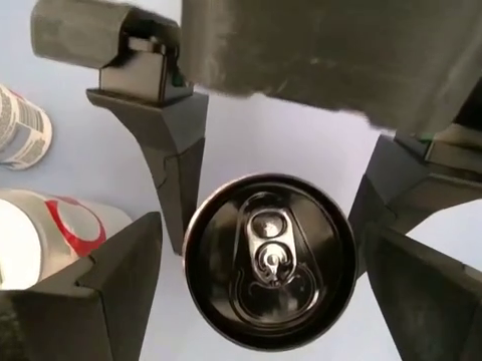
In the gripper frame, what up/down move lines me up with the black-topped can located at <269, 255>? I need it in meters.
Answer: Down: 0.021m
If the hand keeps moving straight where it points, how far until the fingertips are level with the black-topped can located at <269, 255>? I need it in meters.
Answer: Approx. 0.023m
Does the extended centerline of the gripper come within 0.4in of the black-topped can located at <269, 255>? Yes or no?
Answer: No
